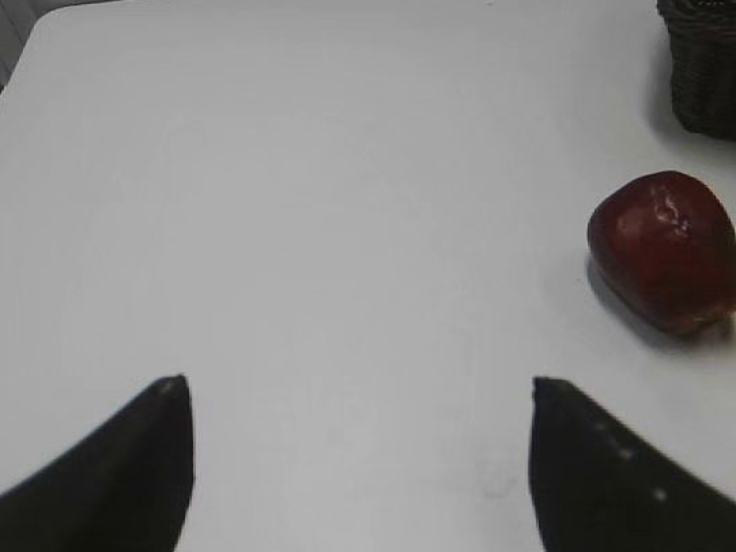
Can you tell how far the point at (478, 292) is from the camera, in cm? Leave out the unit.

40.1

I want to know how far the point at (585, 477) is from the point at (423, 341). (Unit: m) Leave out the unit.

0.284

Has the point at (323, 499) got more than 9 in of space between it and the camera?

Yes

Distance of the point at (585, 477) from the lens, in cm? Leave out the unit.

9.7

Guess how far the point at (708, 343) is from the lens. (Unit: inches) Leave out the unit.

14.8

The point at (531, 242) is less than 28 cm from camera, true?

No

